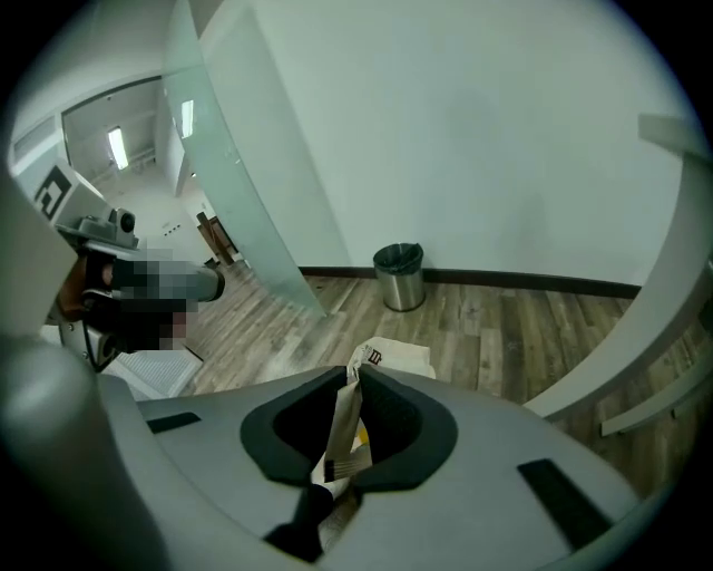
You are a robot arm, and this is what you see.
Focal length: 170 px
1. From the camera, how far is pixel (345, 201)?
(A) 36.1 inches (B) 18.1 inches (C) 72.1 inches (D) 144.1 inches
A
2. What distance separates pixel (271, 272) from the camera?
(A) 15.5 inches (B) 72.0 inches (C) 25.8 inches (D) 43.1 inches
D
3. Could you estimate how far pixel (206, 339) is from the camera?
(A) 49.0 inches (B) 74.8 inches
A
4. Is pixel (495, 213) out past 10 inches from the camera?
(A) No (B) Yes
B
